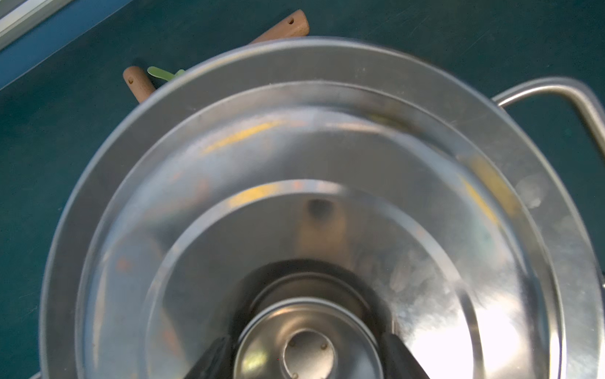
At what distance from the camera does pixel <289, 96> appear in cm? 10.7
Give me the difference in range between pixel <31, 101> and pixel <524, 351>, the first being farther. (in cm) 21.5
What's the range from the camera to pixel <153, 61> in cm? 30.2
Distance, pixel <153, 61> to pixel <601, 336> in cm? 42.1
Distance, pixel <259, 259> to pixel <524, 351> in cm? 12.3
